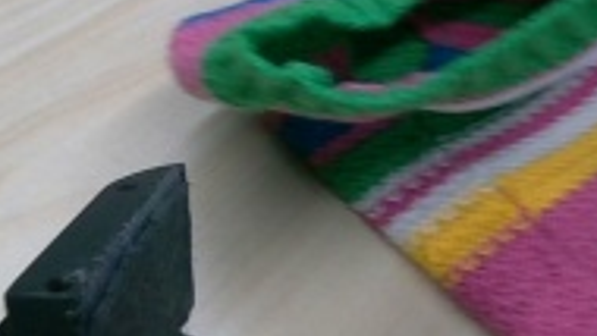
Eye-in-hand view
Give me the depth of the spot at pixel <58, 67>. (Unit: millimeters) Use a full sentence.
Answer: The camera sees the spot at pixel <58, 67> at a depth of 205 mm.
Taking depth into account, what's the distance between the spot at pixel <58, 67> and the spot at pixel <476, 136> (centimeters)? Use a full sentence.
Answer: The straight-line distance between the spot at pixel <58, 67> and the spot at pixel <476, 136> is 12.3 cm.
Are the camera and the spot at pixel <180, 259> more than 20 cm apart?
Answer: no
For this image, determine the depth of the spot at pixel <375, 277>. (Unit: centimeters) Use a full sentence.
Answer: The z-distance from the camera to the spot at pixel <375, 277> is 16.9 cm.
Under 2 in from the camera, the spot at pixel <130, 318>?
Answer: no
